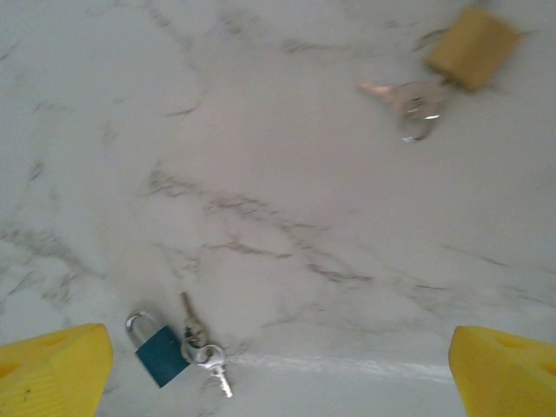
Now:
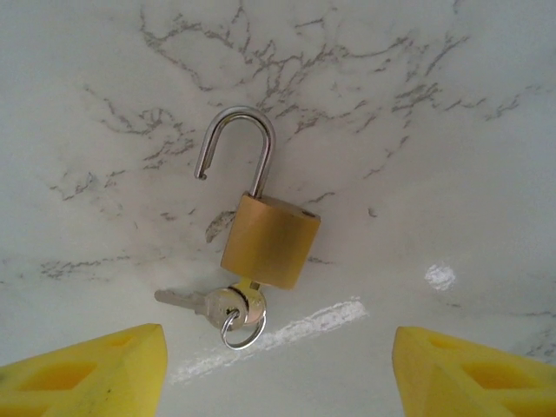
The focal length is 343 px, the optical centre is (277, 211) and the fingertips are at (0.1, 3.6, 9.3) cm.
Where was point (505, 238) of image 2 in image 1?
out of view
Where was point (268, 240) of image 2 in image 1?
[477, 40]
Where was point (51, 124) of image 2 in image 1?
out of view
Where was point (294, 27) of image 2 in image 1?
out of view
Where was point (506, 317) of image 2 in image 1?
out of view
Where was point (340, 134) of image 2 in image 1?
out of view
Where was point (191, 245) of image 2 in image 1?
[399, 50]
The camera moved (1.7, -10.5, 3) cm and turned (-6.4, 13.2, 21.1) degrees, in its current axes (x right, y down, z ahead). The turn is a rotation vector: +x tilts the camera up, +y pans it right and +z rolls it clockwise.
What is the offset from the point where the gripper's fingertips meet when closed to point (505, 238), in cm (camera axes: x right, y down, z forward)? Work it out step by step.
Match in image 1: out of view, so can't triangulate
Estimated depth ≈ 11.3 cm
Right of the camera = (x − centre x) × depth ÷ focal length = (505 − 277) × 11.3 ÷ 343 = 7.5 cm
Down from the camera = (y − centre y) × depth ÷ focal length = (238 − 211) × 11.3 ÷ 343 = 0.9 cm
Offset = (right, down, depth) − fingertips = (7.5, 0.9, 11.3) − (0.1, 3.6, 9.3) = (7.4, -2.7, 2.0) cm
Is that point where the fingertips would close? no
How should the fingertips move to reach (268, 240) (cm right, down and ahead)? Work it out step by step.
Match in image 1: (477, 40)
Lens distortion: small
Corrected for the turn = (477, 40) rotated by (6.4, -13.2, -21.1) degrees = (316, -41)
Parallax in y = -41 − 240 = -281 px
Pixels from centre = -41 − 211 = -252 px
Depth = (focal length × move down − pixels from centre × move ahead) ÷ parallax = (343 × (-10.5) − (-252) × 3) ÷ (-281) = (-3601.5 − (-756)) ÷ (-281) = -2845.5 ÷ (-281) = 10.1 cm
Right of the camera = (x − centre x) × depth ÷ focal length = (268 − 277) × 10.1 ÷ 343 = -0.3 cm
Down from the camera = (y − centre y) × depth ÷ focal length = (240 − 211) × 10.1 ÷ 343 = 0.9 cm
Offset = (right, down, depth) − fingertips = (-0.3, 0.9, 10.1) − (0.1, 3.6, 9.3) = (-0.4, -2.7, 0.8) cm
Is that point where the fingertips would close? no
